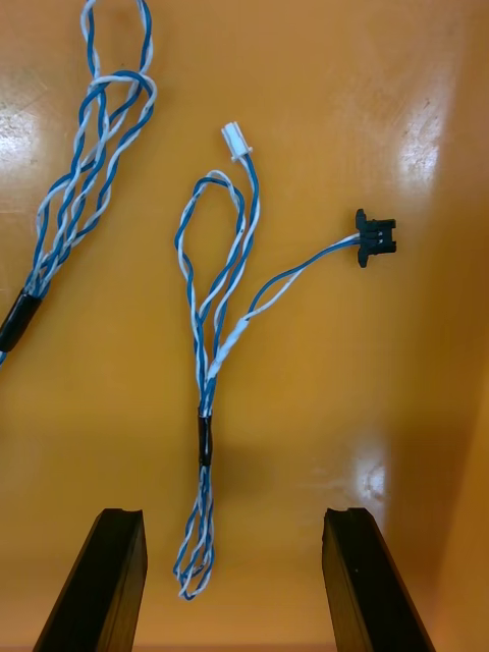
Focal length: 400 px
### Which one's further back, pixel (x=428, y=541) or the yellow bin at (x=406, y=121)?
pixel (x=428, y=541)

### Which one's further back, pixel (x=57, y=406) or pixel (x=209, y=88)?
pixel (x=57, y=406)

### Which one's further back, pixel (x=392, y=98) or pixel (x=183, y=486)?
pixel (x=183, y=486)

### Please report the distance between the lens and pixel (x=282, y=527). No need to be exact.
14 cm

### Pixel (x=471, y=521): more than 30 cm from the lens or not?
no

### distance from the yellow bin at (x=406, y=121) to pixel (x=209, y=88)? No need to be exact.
5 cm

